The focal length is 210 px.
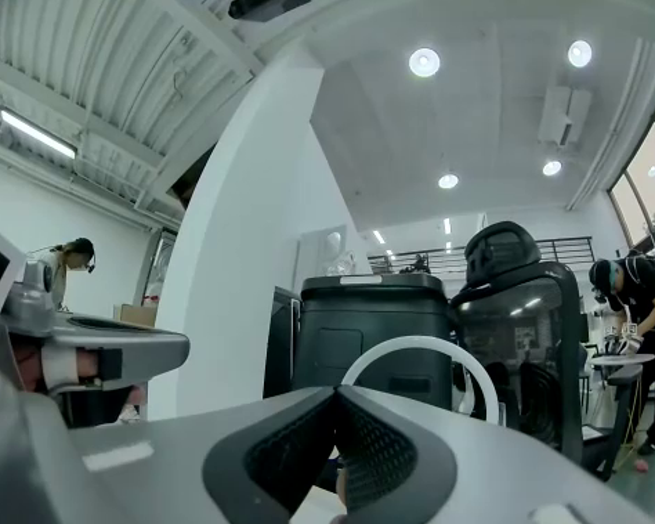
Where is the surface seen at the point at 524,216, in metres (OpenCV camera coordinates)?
(5.529, -1.463, 4.578)

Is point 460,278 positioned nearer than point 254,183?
No

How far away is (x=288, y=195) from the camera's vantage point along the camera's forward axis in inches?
28.06

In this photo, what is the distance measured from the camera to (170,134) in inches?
71.15

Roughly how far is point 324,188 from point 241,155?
250.5cm

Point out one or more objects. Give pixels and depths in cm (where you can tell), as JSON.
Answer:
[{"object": "dark chair", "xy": [516, 302], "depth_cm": 45.7}, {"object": "white ring", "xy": [420, 343]}]

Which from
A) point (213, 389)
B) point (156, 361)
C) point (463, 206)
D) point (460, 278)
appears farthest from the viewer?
point (463, 206)

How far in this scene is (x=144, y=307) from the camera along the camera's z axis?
111.9 cm

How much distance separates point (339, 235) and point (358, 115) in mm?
3575

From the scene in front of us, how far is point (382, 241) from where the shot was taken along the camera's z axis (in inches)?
261.93

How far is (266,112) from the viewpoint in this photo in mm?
649

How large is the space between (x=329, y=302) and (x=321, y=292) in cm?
4.4

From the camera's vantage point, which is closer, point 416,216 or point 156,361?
point 156,361

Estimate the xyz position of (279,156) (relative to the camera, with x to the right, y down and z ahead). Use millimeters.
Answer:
(-165, -364, 695)

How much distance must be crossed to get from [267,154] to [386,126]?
4.704 metres

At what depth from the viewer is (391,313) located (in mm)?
606

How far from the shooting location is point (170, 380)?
33.9 centimetres

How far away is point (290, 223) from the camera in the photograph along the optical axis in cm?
223.1
